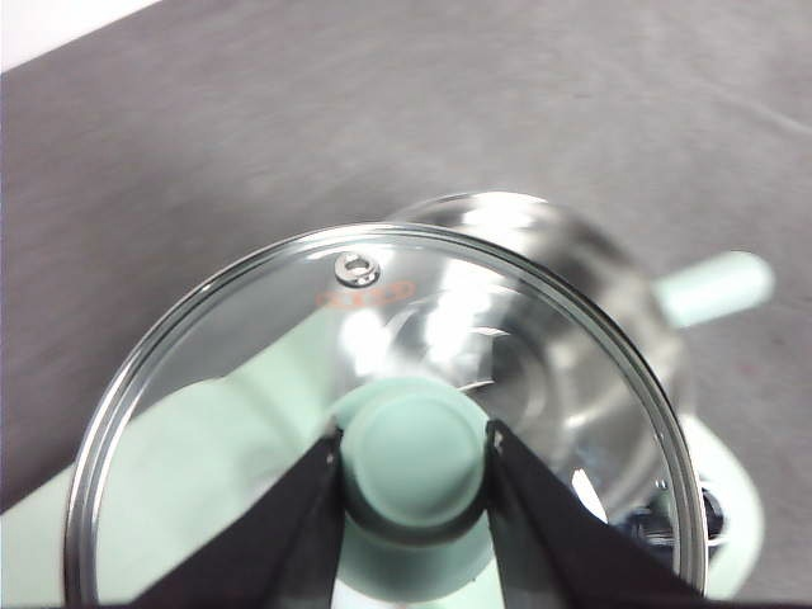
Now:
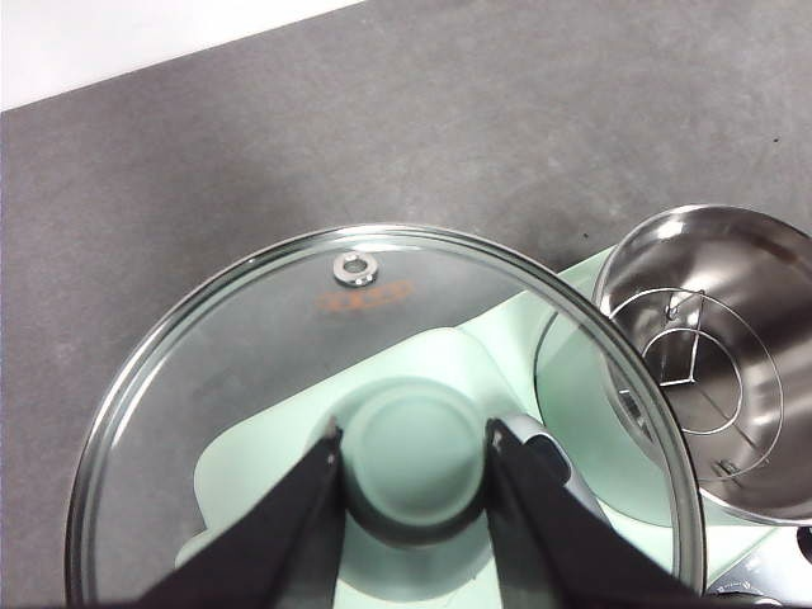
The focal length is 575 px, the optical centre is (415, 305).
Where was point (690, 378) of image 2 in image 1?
[491, 379]
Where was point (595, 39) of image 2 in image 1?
[381, 19]
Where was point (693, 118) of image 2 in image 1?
[493, 88]
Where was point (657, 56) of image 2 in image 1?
[450, 27]
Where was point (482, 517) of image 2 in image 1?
moved
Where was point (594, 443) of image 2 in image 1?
hidden
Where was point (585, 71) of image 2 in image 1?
[374, 55]
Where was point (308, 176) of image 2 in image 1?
[65, 223]
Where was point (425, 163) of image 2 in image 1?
[203, 183]
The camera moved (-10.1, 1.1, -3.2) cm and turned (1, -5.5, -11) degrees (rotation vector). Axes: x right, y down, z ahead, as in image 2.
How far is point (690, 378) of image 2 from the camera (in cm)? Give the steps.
Same point in image 1: (491, 379)
Lens distortion: small
Corrected for the turn = (491, 379) rotated by (-1, 5.5, 11) degrees = (531, 409)
Shift in x = 531 − 690 = -159 px
Pixels from centre = 531 − 415 = 116 px
Depth = (focal length × move right − pixels from centre × move ahead) ÷ shift = (575 × (-10.1) − 116 × (-3.2)) ÷ (-159) = (-5807.5 − (-371.2)) ÷ (-159) = -5436.3 ÷ (-159) = 34.2 cm
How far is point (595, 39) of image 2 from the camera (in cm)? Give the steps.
Same point in image 1: (381, 19)
Lens distortion: small
Corrected for the turn = (381, 19) rotated by (-1, 5.5, 11) degrees = (490, 34)
Shift in x = 490 − 595 = -105 px
Pixels from centre = 490 − 415 = 75 px
Depth = (focal length × move right − pixels from centre × move ahead) ÷ shift = (575 × (-10.1) − 75 × (-3.2)) ÷ (-105) = (-5807.5 − (-240)) ÷ (-105) = -5567.5 ÷ (-105) = 53.0 cm
